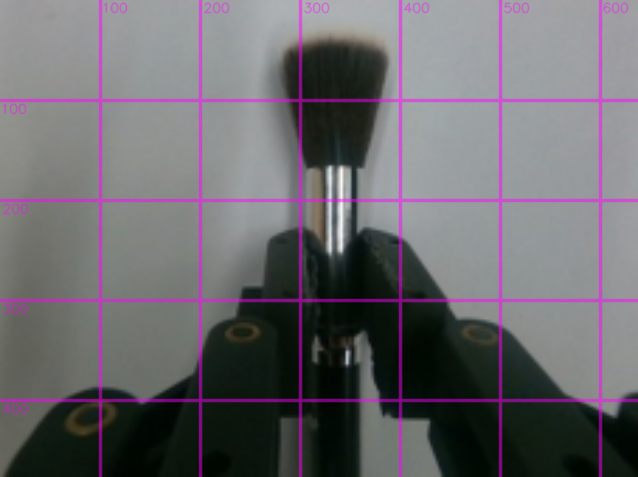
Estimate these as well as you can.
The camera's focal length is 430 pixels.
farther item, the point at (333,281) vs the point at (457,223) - the point at (457,223)
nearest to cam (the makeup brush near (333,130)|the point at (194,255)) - the makeup brush near (333,130)
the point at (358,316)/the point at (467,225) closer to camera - the point at (358,316)
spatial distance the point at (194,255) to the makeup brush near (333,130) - 2 inches
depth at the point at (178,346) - 4 inches
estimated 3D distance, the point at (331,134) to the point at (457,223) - 2 inches
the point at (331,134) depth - 4 inches
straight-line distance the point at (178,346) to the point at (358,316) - 2 inches
